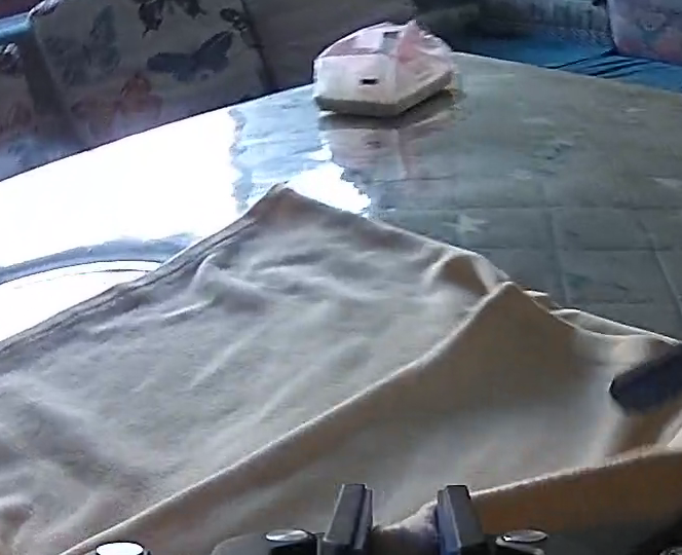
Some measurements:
(1) Estimate depth: the glossy quilted table at pixel [503, 172].
A) 27.7 inches B) 55.0 inches C) 39.0 inches D) 19.6 inches
Solution: D
(2) how far away is the glossy quilted table at pixel [503, 172] from the pink-wrapped box at pixel [385, 71]
A) 13.5 inches B) 7.3 inches
Solution: B
(3) Do you think the pink-wrapped box at pixel [385, 71] or the surface at [652, 149] is closer to the camera?
A) the surface at [652, 149] B) the pink-wrapped box at pixel [385, 71]
Solution: A
(4) How far does the surface at [342, 87] lie from the point of view of this shot?
A) 10.1 inches B) 25.7 inches C) 16.2 inches
Solution: B
(5) What's the spatial distance between the surface at [342, 87] and the surface at [426, 330]?
A) 10.4 inches B) 15.1 inches
Solution: B
(6) How distant is the surface at [222, 345] from the surface at [212, 58]?
A) 71.4 inches B) 15.2 inches C) 32.9 inches D) 154.9 inches
Solution: A
